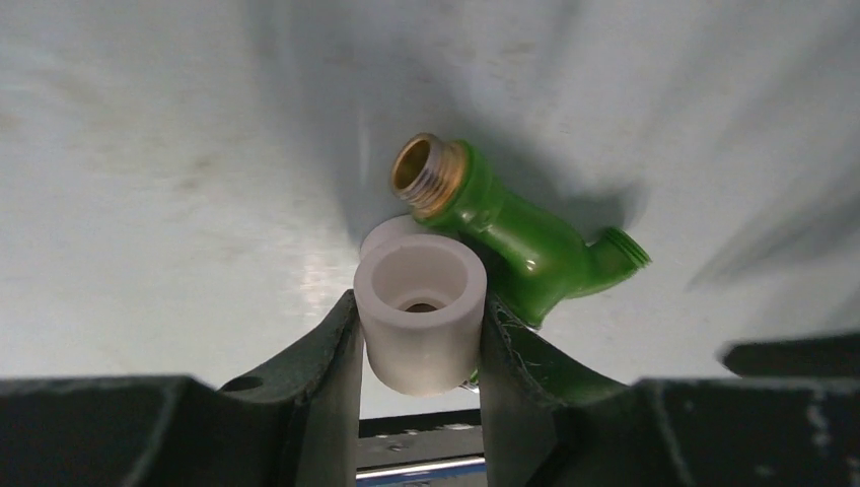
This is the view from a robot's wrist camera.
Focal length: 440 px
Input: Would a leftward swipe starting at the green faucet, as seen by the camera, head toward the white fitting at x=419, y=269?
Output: Yes.
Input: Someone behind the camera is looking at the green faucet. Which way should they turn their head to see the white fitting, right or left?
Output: Left.
